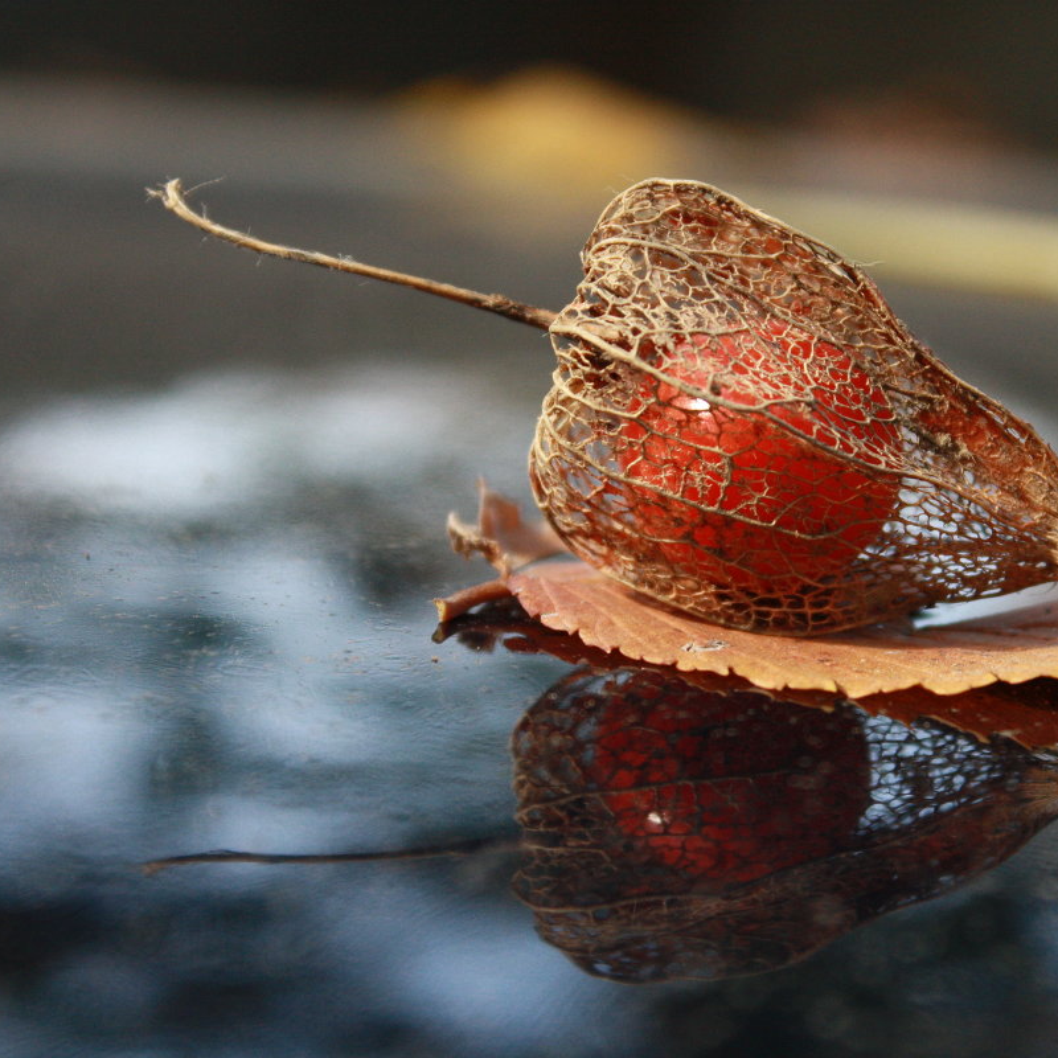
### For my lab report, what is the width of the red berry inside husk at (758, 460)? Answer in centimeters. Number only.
2

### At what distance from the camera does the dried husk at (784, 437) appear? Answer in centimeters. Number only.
14

